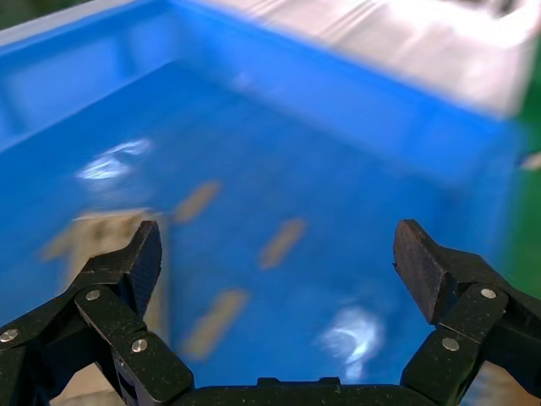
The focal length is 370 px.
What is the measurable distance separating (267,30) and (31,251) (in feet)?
0.856

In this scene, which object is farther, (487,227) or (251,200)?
(251,200)

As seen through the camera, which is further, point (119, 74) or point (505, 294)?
point (119, 74)

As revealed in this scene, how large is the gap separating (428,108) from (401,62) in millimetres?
259

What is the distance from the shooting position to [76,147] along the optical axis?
0.302m

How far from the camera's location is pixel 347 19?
0.602m

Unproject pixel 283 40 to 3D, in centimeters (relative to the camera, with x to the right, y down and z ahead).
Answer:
(1.1, -14.4, 32.7)

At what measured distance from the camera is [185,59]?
0.406m

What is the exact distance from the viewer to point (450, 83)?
19.22 inches

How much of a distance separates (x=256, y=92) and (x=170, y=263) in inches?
8.51

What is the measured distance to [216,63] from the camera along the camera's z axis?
0.384 metres

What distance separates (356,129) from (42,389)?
12.39 inches

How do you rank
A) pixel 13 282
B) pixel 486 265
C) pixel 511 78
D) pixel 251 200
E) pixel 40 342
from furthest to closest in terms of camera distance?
pixel 511 78, pixel 251 200, pixel 13 282, pixel 486 265, pixel 40 342

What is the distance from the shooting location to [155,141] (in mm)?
320

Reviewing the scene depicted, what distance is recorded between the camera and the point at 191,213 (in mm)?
273

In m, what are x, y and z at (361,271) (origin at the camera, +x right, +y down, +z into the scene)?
(0.063, 0.048, 0.258)

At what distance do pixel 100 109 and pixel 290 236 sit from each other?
0.220 meters

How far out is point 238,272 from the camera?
0.800 ft

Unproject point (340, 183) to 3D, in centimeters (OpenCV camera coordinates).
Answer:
(5.9, -1.7, 31.6)

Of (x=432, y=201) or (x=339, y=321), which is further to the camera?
(x=432, y=201)

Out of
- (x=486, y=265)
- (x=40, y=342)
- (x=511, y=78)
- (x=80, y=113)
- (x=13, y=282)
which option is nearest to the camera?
(x=40, y=342)

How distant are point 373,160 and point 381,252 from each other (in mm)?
103

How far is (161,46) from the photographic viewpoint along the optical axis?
0.391 meters
